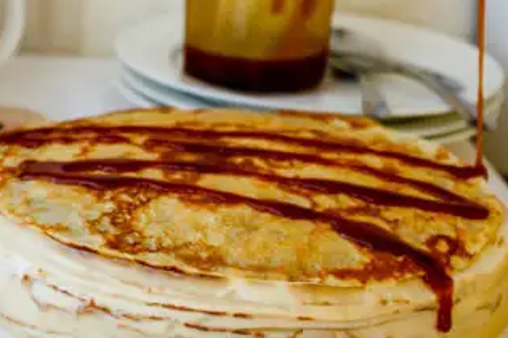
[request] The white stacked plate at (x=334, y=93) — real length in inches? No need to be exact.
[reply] 8 in
